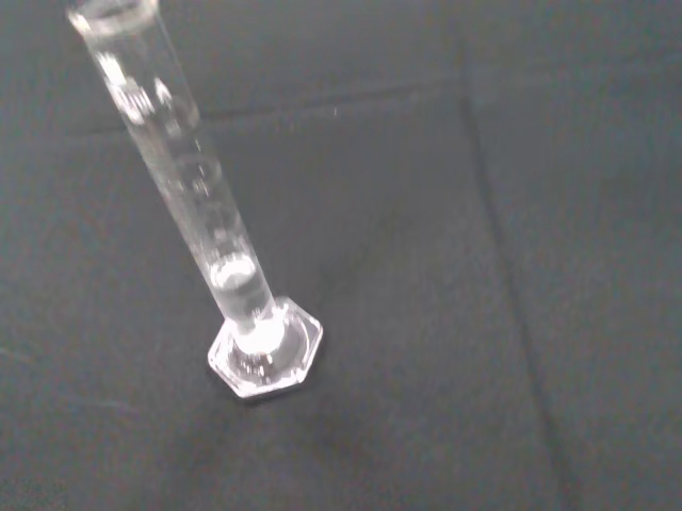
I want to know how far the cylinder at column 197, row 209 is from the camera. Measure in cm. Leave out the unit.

26.3

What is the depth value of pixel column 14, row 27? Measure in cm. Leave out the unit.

68.4

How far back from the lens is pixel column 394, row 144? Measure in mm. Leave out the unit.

457

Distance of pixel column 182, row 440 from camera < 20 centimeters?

Nope.

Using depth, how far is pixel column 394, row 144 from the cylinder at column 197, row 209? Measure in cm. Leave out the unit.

22.4

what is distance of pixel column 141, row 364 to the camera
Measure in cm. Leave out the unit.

35.9

